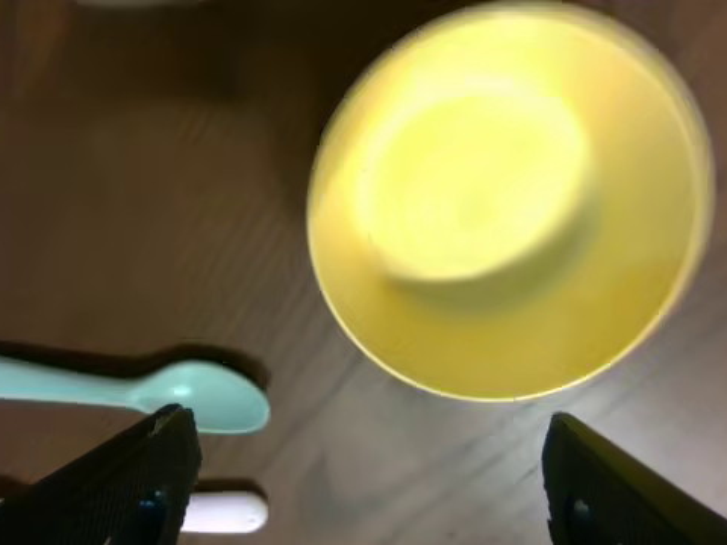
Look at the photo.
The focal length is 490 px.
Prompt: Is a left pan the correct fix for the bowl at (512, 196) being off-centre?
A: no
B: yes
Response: A

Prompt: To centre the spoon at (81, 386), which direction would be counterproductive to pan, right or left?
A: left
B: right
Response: B

